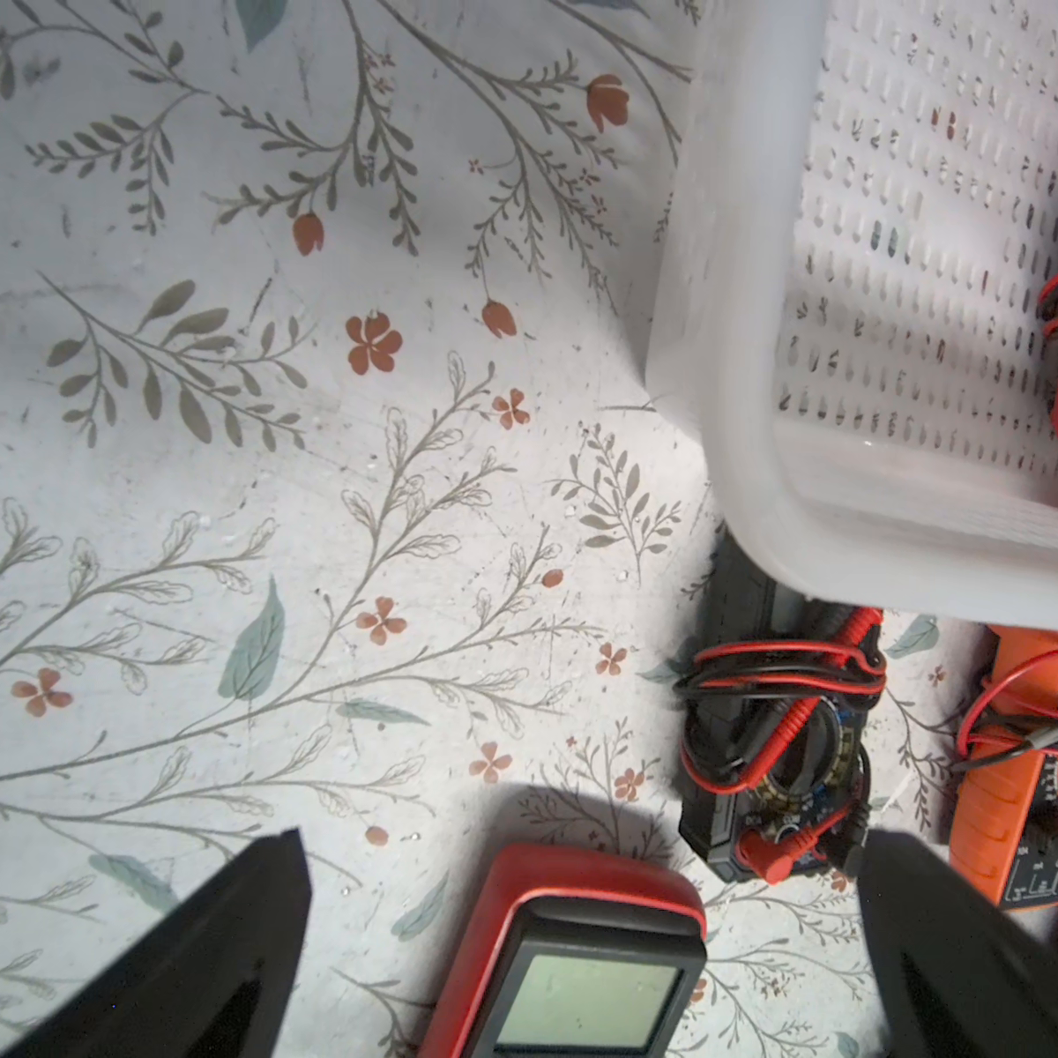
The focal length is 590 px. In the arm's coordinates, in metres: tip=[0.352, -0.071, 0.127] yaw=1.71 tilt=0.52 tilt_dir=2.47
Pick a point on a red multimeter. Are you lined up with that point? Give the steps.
Red multimeter: at (578, 964)
Spot straight below the gripper: (447, 652)
Error right in the picture ≈ 0.036 m
Error up in the picture ≈ -0.097 m
Picture right, in the arm's axes = (cos(yaw), sin(yaw)) = (cos(1.71), sin(1.71)) = (-0.139, 0.990)
Picture up, in the arm's axes = (-sin(yaw), cos(yaw)) = (-0.990, -0.139)
Move = error right × picture right + error up × picture up = 0.036 × (-0.139, 0.990) + (-0.097) × (-0.990, -0.139) = (0.091, 0.049) m
Target = tip + move = (0.352, -0.071) + (0.091, 0.049) = (0.443, -0.022) m
Length of the move = √(0.091² + 0.049²) = 0.103 m
Lined up (within 0.02 m)? 0.103 ≥ 0.02, so no
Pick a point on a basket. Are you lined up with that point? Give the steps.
Basket: at (878, 178)
Spot straight below the gripper: (447, 652)
Error right in the picture ≈ 0.165 m
Error up in the picture ≈ 0.158 m
Picture right, in the arm's axes = (cos(yaw), sin(yaw)) = (cos(1.71), sin(1.71)) = (-0.139, 0.990)
Picture up, in the arm's axes = (-sin(yaw), cos(yaw)) = (-0.990, -0.139)
Move = error right × picture right + error up × picture up = 0.165 × (-0.139, 0.990) + 0.158 × (-0.990, -0.139) = (-0.179, 0.141) m
Target = tip + move = (0.352, -0.071) + (-0.179, 0.141) = (0.173, 0.070) m
Length of the move = √((-0.179)² + 0.141²) = 0.228 m
Lined up (within 0.02 m)? 0.228 ≥ 0.02, so no
